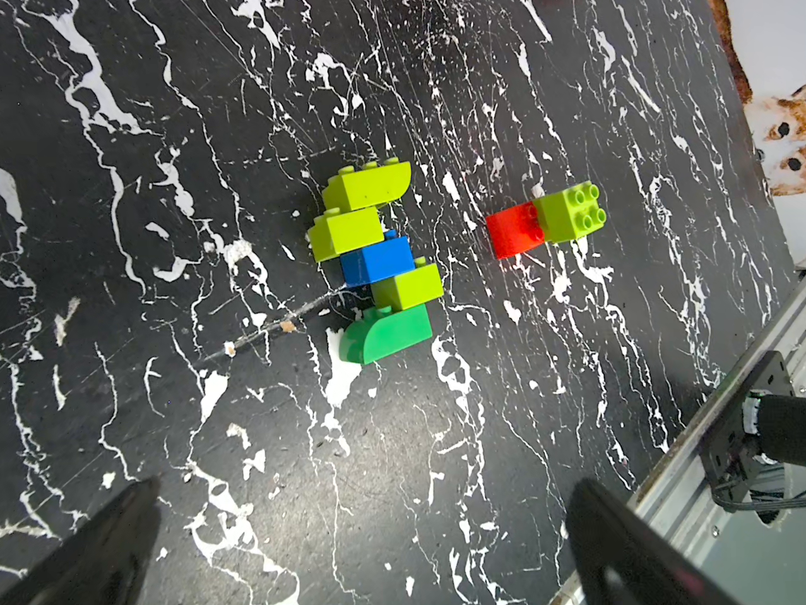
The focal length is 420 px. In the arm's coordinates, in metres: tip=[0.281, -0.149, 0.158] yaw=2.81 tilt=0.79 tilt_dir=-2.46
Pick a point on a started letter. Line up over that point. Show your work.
Started letter: pixel (374, 261)
Where the gripper would land: (238, 415)
Error right in the image: about 0.062 m
Error up in the image: about 0.075 m
Image right, in the arm's axes = (cos(yaw), sin(yaw)) = (cos(2.81), sin(2.81)) = (-0.946, 0.326)
Image up, in the arm's axes = (-sin(yaw), cos(yaw)) = (-0.326, -0.946)
Move = error right * image right + error up * image up = 0.062 * (-0.946, 0.326) + 0.075 * (-0.326, -0.946) = (-0.083, -0.051) m
Target = tip + move = (0.281, -0.149) + (-0.083, -0.051) = (0.198, -0.200) m
Distance to move = sqrt((-0.083)^2 + (-0.051)^2) = 0.097 m
Lined up to begin with (within 0.02 m)? 0.097 >= 0.02, so no
